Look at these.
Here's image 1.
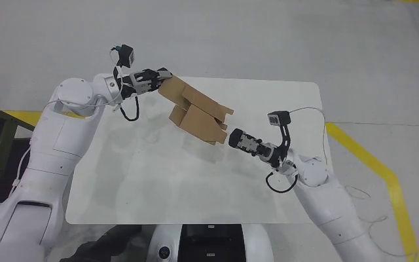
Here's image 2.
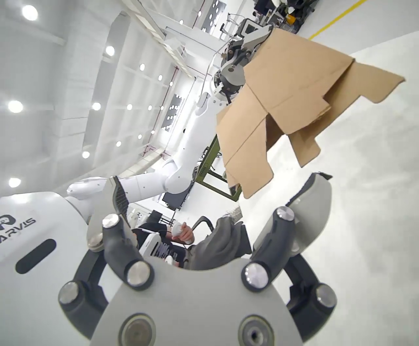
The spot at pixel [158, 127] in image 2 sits 572 centimetres from the camera.
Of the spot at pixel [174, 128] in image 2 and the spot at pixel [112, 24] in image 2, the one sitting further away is the spot at pixel [174, 128] in image 2.
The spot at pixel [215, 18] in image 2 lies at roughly 415 centimetres from the camera.
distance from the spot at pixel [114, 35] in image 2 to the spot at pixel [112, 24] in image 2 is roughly 24 centimetres
